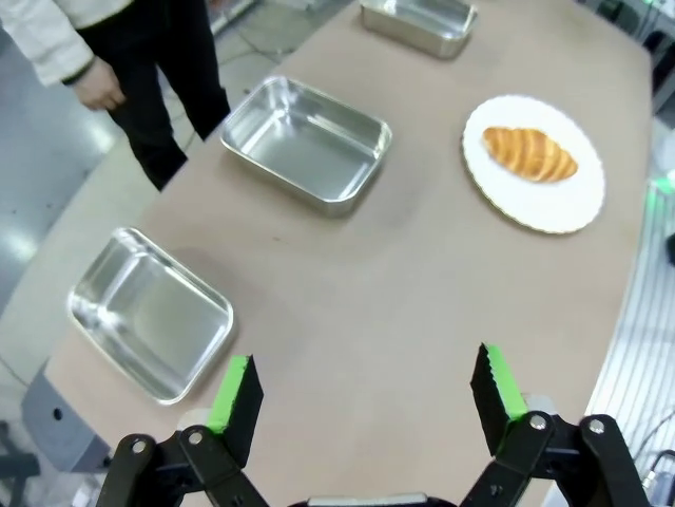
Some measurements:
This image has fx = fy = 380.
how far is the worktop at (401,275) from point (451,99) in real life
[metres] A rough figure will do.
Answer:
Around 0.28 m.
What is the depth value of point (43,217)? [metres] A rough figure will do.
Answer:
Around 1.46 m.
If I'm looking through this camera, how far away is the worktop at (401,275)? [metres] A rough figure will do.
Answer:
Around 0.43 m.
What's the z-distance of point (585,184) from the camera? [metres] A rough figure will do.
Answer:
Around 0.46 m.
